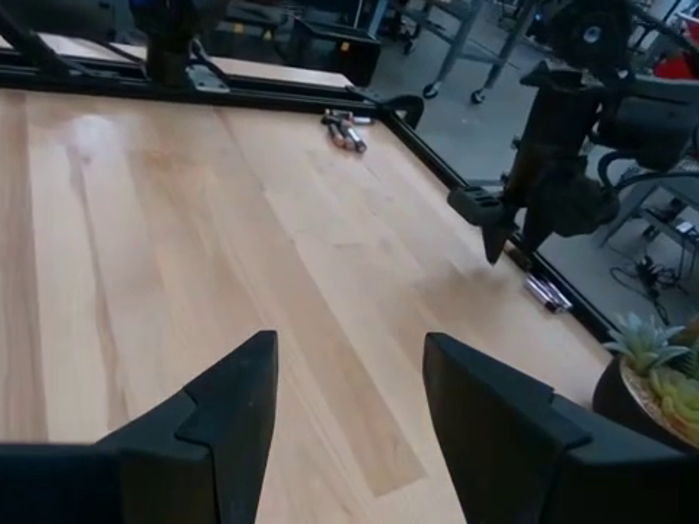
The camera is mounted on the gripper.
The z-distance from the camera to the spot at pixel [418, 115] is 873 mm.
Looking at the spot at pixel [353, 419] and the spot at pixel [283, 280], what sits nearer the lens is the spot at pixel [353, 419].
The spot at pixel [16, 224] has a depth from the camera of 376 mm.
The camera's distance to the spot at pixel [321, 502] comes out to 299 mm.
